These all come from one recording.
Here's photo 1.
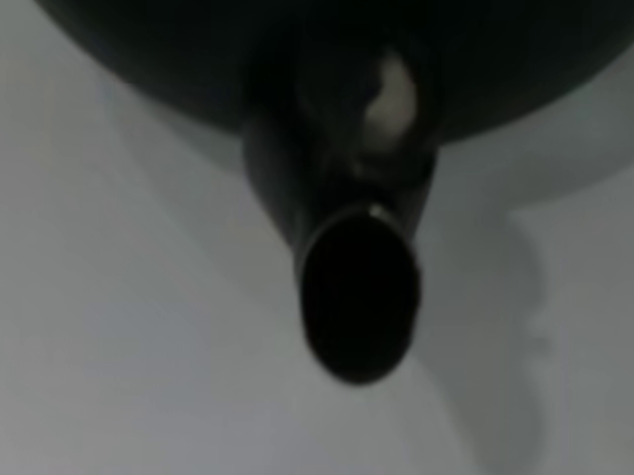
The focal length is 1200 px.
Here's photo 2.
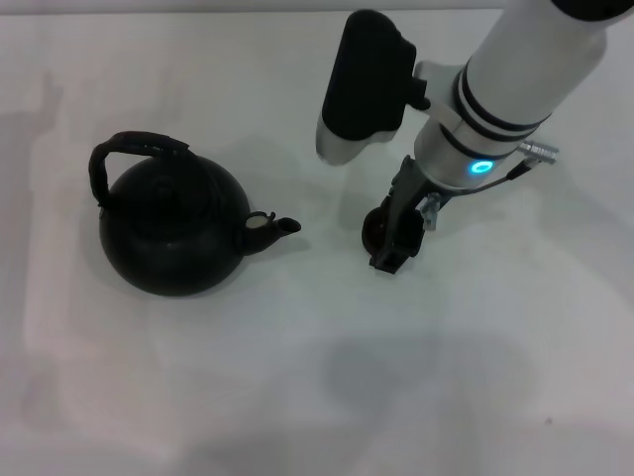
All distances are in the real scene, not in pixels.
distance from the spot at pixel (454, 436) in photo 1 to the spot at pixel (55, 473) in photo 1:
71mm
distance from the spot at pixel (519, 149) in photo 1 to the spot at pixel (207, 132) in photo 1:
60mm
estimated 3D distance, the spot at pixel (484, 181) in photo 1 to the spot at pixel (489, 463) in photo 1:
54mm
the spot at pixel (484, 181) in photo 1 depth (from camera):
231mm
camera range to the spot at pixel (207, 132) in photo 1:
232mm
